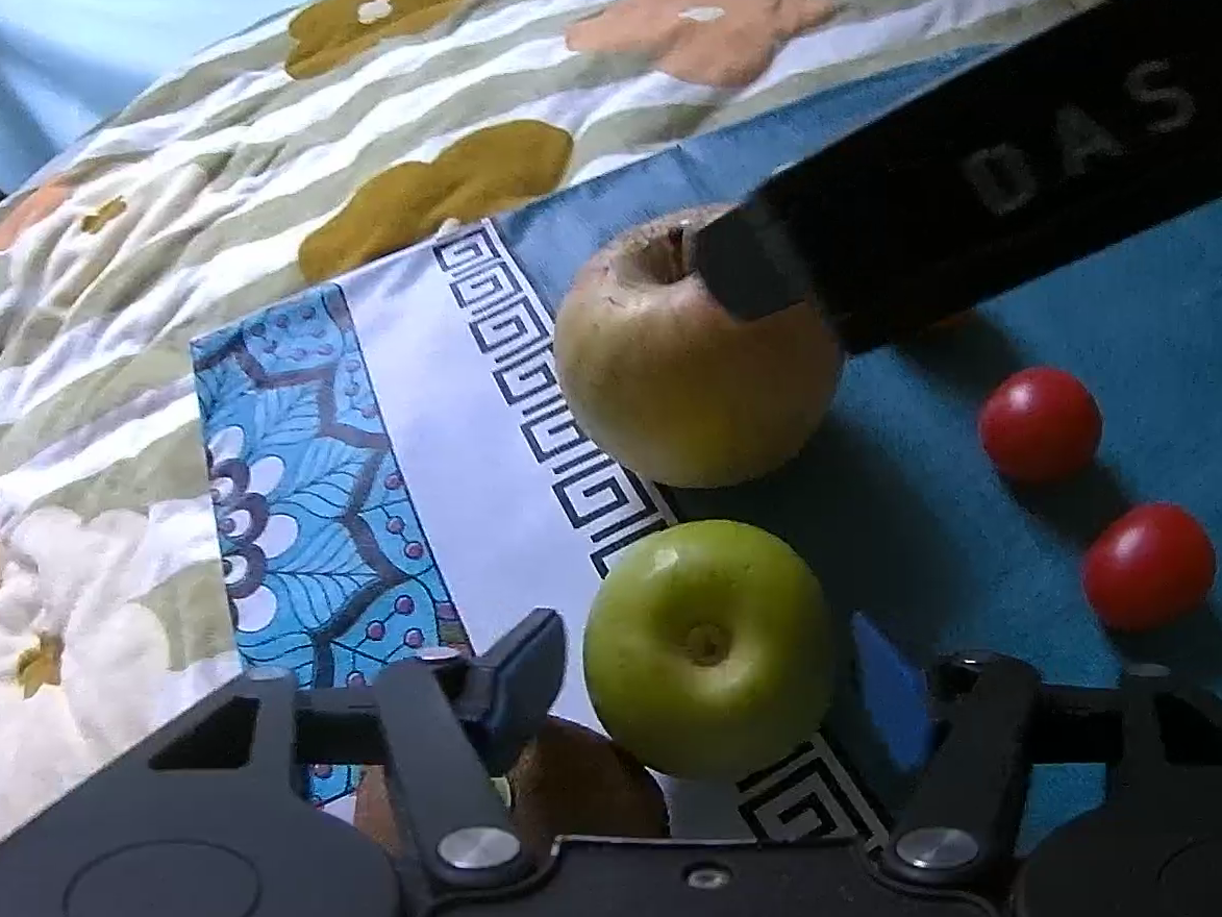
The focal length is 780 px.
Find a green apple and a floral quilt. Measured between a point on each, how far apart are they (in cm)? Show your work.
Green apple: at (707, 640), depth ≈ 13.3 cm
Floral quilt: at (65, 579), depth ≈ 42.1 cm
Difference in the image plane ≈ 47.9 cm
Depth difference = 42.1 − 13.3 = 28.8 cm
Total distance = √(difference in the image plane² + depth difference²) = √(47.9² + 28.8²) = 55.9 cm
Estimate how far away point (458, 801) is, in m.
0.069
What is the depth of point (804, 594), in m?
0.134
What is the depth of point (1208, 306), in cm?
23.5
